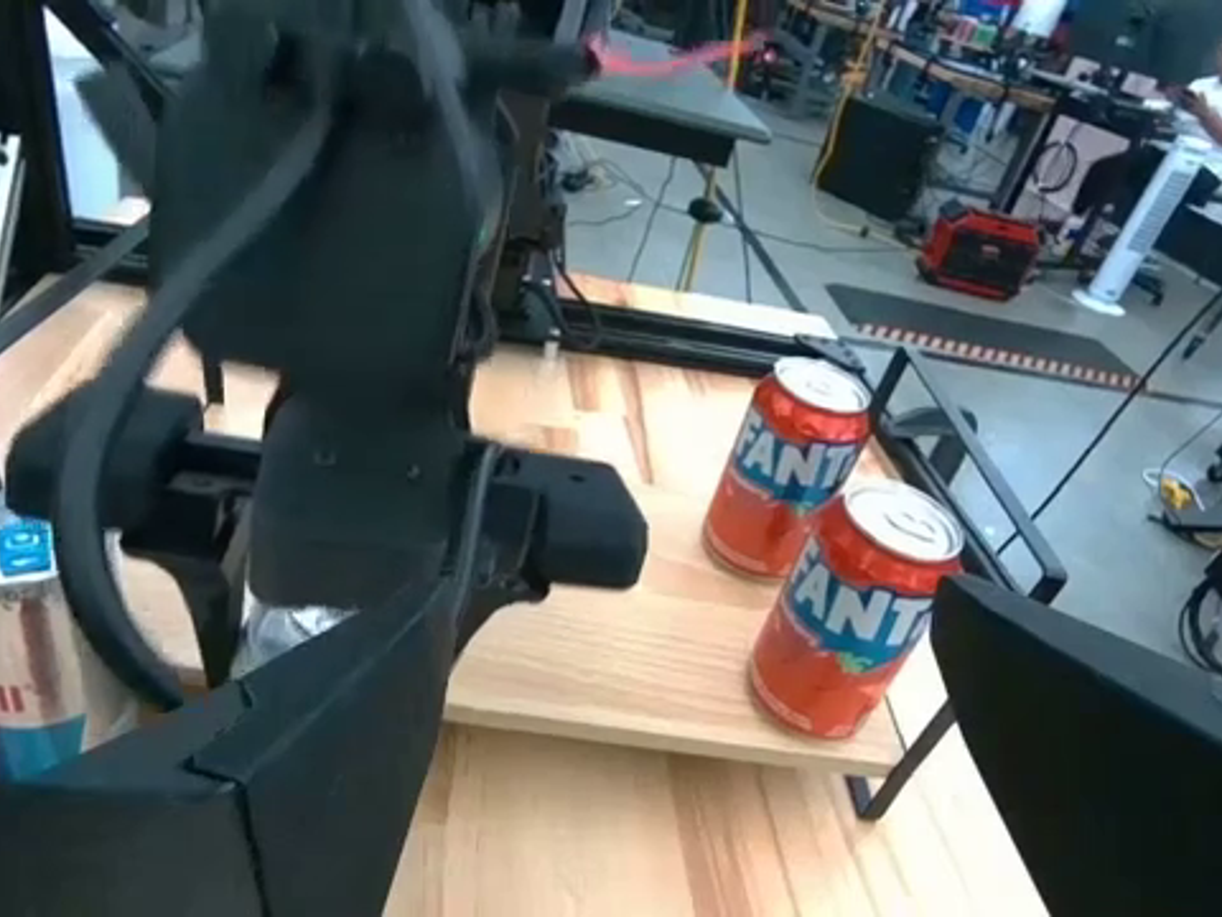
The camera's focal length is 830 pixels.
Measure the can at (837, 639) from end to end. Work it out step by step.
Actual size ≈ 12.7 cm
Edges: (792, 727), (915, 489)
Size in the image = √((915 - 792)² + (727 - 489)²) = 268 px
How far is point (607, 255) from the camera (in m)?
3.07
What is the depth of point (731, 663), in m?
0.43
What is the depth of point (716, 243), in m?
3.49
